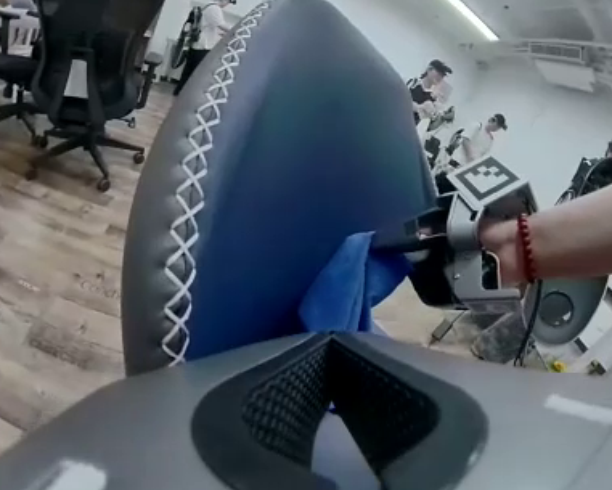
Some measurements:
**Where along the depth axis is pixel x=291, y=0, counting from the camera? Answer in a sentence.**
The camera is 0.11 m from pixel x=291, y=0.

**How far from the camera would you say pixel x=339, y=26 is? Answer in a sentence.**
I'd estimate 0.14 m.

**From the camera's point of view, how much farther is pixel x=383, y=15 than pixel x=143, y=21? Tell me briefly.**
Approximately 2.35 m.

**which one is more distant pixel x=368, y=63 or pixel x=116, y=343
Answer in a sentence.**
My answer is pixel x=116, y=343.

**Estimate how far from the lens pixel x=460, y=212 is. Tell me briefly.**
Maybe 0.21 m.

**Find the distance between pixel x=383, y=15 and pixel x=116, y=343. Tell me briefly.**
Looks like 5.14 m.

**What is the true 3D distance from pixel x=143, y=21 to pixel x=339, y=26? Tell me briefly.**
About 1.01 m, straight-line.

